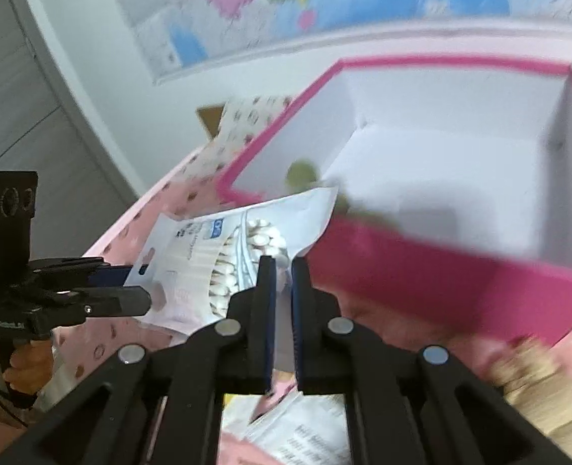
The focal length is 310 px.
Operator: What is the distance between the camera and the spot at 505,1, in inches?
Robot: 7.5 inches
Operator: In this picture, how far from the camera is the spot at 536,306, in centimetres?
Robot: 12.4 centimetres
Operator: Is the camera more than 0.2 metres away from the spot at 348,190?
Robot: Yep
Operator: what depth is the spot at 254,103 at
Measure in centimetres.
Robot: 51.6 centimetres
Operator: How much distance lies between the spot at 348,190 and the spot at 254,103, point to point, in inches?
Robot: 11.0 inches
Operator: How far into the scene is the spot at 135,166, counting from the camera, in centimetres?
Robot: 132.8 centimetres
